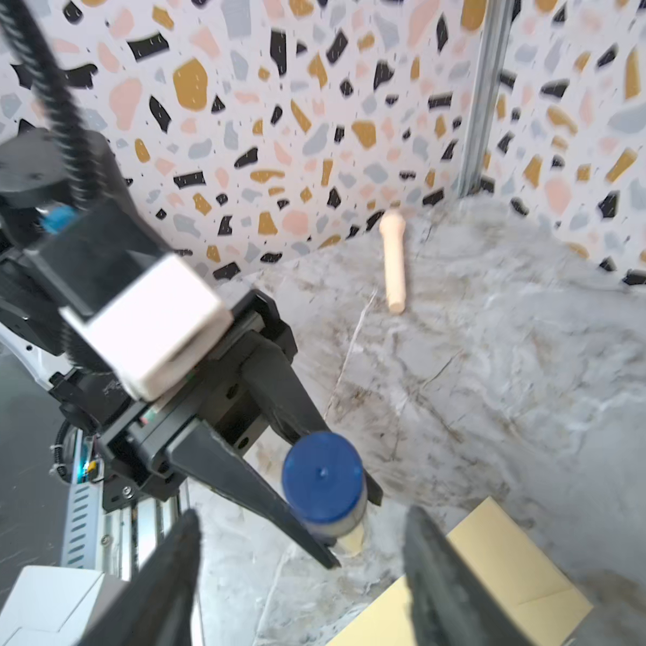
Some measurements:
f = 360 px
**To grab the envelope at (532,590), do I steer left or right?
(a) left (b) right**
(b) right

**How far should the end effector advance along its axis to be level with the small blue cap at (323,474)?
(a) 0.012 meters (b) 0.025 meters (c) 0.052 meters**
(b) 0.025 meters

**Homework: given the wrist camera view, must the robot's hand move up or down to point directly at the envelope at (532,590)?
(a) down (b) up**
(a) down

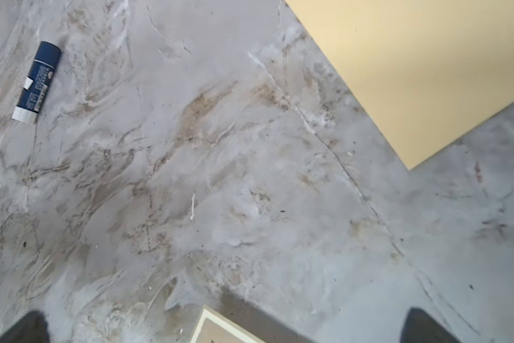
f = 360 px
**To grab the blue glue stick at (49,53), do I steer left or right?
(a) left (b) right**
(a) left

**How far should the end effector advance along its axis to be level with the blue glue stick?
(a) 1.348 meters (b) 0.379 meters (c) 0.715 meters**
(b) 0.379 meters

